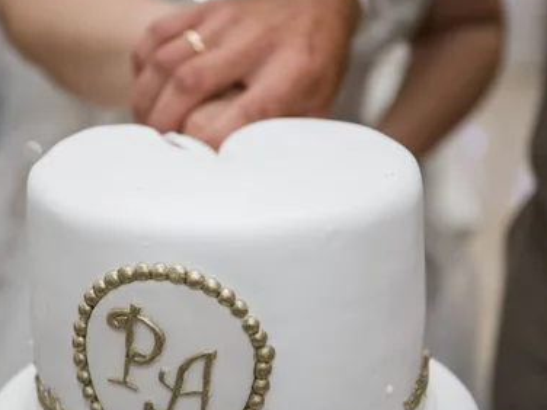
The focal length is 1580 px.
Depth to the cake top tier at (230, 175), please.
[A] 35 centimetres
[B] 139 centimetres
[C] 69 centimetres
Answer:
[C]
How far does the camera sit from the gold beaded circle at (226, 303)?
[A] 45 centimetres
[B] 66 centimetres
Answer:
[B]
i need the depth for the spot at pixel (236, 324)
[A] 37 centimetres
[B] 20 centimetres
[C] 120 centimetres
[D] 66 centimetres
Answer:
[D]
